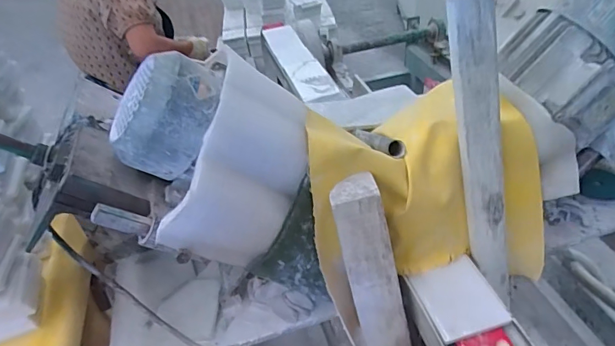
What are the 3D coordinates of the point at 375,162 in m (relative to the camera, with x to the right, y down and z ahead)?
(0.092, -0.014, 0.588)

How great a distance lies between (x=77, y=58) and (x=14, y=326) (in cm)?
108.1

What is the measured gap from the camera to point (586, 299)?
1.237m

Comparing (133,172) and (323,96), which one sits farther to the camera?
(323,96)

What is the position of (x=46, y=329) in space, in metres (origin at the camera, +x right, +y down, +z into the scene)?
(-0.391, 0.234, 0.649)

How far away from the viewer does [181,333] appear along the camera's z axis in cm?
68.3

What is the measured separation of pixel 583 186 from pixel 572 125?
323mm

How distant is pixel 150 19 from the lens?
1.391 meters

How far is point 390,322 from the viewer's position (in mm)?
622

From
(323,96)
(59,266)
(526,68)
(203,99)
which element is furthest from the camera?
(323,96)

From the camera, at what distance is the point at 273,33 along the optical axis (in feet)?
4.747

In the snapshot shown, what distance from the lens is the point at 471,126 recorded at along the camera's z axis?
57.8 cm

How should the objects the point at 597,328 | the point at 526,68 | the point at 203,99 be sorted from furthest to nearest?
the point at 597,328, the point at 526,68, the point at 203,99

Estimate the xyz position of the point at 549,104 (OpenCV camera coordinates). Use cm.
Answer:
(33.9, -9.6, 60.6)

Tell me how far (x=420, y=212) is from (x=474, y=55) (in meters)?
0.216

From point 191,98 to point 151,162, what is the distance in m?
0.091

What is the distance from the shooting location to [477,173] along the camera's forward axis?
61.1 centimetres

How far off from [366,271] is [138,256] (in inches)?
18.13

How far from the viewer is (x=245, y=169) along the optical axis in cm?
53.4

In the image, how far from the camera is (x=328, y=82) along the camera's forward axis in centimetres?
115.3

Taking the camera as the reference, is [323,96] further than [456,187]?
Yes

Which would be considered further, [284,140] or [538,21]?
[538,21]

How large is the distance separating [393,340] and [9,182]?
638 mm
